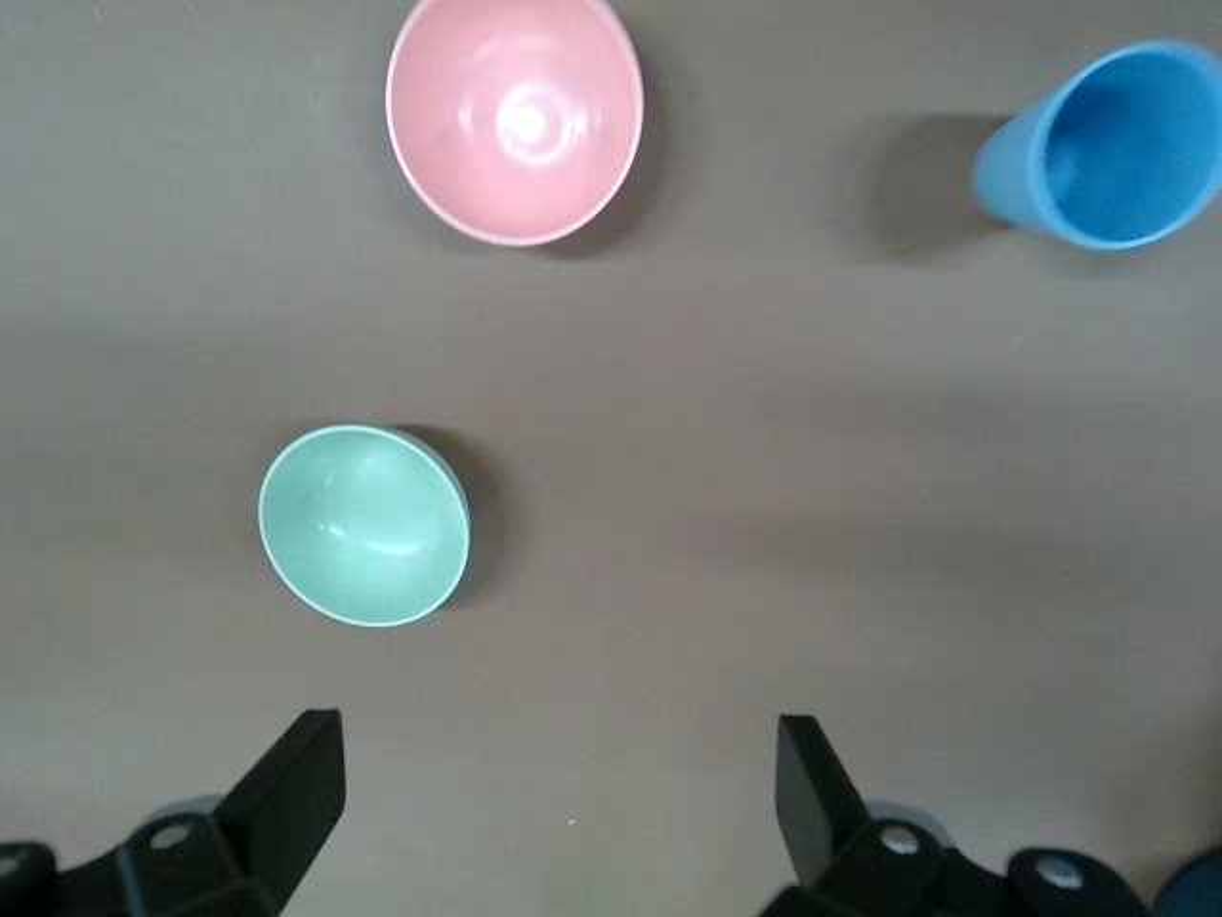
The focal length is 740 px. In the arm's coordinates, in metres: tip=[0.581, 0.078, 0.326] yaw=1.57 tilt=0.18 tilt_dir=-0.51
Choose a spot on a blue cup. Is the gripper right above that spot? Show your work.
Blue cup: pixel (1110, 163)
Going straight down, the gripper lands at: (637, 417)
Error right in the image ≈ 0.253 m
Error up in the image ≈ 0.146 m
Image right, in the arm's axes = (cos(yaw), sin(yaw)) = (cos(1.57), sin(1.57)) = (0.001, 1.000)
Image up, in the arm's axes = (-sin(yaw), cos(yaw)) = (-1.000, 0.001)
Move = error right × image right + error up × image up = 0.253 × (0.001, 1.000) + 0.146 × (-1.000, 0.001) = (-0.146, 0.253) m
Goal = tip + move = (0.581, 0.078) + (-0.146, 0.253) = (0.435, 0.331) m
Length of the move = √((-0.146)² + 0.253²) = 0.292 m
Lined up (within 0.02 m)? 0.292 ≥ 0.02, so no
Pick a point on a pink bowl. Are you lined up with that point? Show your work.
Pink bowl: pixel (516, 96)
Going straight down, the gripper lands at: (637, 417)
Error right in the image ≈ -0.067 m
Error up in the image ≈ 0.191 m
Image right, in the arm's axes = (cos(yaw), sin(yaw)) = (cos(1.57), sin(1.57)) = (0.001, 1.000)
Image up, in the arm's axes = (-sin(yaw), cos(yaw)) = (-1.000, 0.001)
Move = error right × image right + error up × image up = -0.067 × (0.001, 1.000) + 0.191 × (-1.000, 0.001) = (-0.191, -0.067) m
Goal = tip + move = (0.581, 0.078) + (-0.191, -0.067) = (0.390, 0.011) m
Length of the move = √((-0.191)² + (-0.067)²) = 0.202 m
Lined up (within 0.02 m)? 0.202 ≥ 0.02, so no
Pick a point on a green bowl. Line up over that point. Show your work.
Green bowl: pixel (363, 507)
Going straight down, the gripper lands at: (637, 417)
Error right in the image ≈ -0.189 m
Error up in the image ≈ -0.063 m
Image right, in the arm's axes = (cos(yaw), sin(yaw)) = (cos(1.57), sin(1.57)) = (0.001, 1.000)
Image up, in the arm's axes = (-sin(yaw), cos(yaw)) = (-1.000, 0.001)
Move = error right × image right + error up × image up = -0.189 × (0.001, 1.000) + (-0.063) × (-1.000, 0.001) = (0.063, -0.189) m
Goal = tip + move = (0.581, 0.078) + (0.063, -0.189) = (0.644, -0.111) m
Length of the move = √(0.063² + (-0.189)²) = 0.199 m
Lined up before the move (within 0.02 m)? 0.199 ≥ 0.02, so no
